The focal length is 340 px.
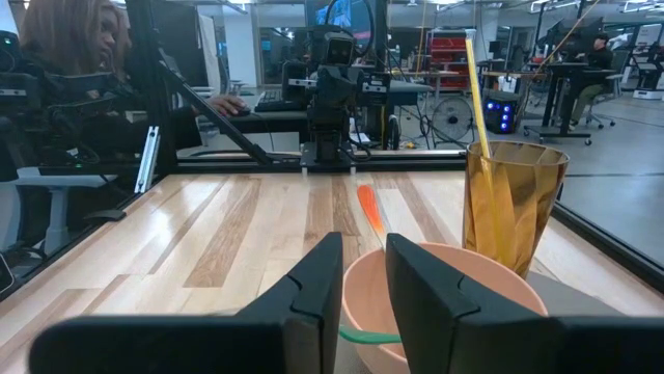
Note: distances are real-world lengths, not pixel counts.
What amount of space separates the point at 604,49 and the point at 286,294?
5.32 metres

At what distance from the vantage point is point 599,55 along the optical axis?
13.061 ft

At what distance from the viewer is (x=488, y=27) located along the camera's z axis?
456.6 centimetres

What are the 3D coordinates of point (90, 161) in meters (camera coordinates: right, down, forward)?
(-0.566, -0.067, 0.777)

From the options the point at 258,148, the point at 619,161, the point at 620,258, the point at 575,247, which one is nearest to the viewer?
the point at 620,258

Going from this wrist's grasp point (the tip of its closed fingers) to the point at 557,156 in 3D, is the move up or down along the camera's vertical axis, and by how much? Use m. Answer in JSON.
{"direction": "up", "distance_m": 0.050}

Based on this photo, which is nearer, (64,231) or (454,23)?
(64,231)

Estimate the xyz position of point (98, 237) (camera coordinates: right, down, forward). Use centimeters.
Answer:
(-34.4, 6.9, 48.7)

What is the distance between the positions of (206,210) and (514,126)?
4999mm

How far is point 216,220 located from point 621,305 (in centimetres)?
52.8

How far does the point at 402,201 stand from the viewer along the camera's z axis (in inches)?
23.89

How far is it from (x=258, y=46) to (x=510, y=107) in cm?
352.4

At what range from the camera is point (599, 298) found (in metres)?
0.35

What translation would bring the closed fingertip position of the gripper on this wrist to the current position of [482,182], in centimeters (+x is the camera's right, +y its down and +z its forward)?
(12.9, -2.6, 20.2)

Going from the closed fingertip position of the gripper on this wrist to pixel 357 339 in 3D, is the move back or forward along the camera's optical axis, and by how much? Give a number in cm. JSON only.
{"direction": "forward", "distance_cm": 10.7}

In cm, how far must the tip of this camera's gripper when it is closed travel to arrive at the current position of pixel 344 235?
38.6

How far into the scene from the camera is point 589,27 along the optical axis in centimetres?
404.7

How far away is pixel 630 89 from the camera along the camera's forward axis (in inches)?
185.68

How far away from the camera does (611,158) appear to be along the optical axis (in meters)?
3.77

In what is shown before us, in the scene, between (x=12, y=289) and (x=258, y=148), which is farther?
(x=258, y=148)

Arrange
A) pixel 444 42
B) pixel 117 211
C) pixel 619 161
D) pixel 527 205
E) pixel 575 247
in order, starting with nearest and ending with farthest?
pixel 527 205 → pixel 575 247 → pixel 117 211 → pixel 619 161 → pixel 444 42

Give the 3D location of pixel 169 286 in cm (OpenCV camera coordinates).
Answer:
(-18.7, 11.0, 38.2)

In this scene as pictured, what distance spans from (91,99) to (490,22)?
510.4 cm

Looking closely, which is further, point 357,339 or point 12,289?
point 12,289

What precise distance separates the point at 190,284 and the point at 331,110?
1.482 ft

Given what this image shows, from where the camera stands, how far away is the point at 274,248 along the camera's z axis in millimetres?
459

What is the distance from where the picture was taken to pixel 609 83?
13.127 ft
